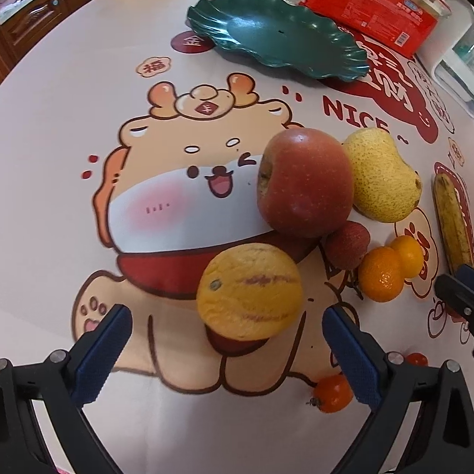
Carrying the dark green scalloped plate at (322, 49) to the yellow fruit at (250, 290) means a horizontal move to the left in the frame.
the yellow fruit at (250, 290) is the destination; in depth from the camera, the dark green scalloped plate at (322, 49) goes closer
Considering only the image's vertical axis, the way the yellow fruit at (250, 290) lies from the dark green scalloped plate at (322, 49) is down.
